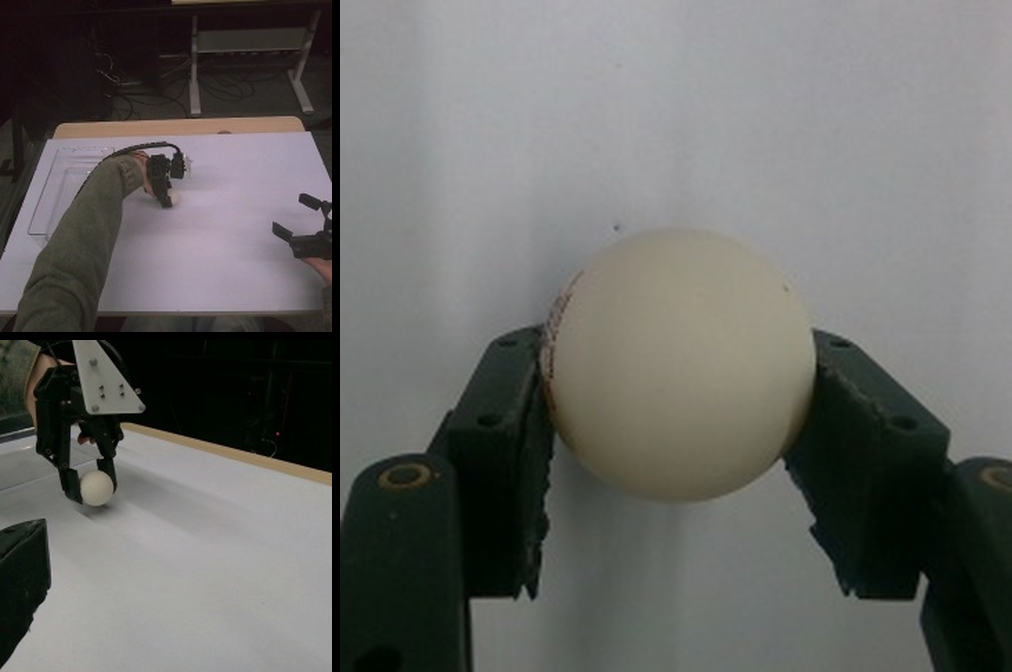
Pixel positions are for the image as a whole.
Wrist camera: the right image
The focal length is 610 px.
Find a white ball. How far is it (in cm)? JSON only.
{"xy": [674, 365], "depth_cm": 6.6}
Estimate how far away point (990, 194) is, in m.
0.127
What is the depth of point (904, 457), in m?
0.062
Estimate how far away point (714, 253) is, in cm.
7.7
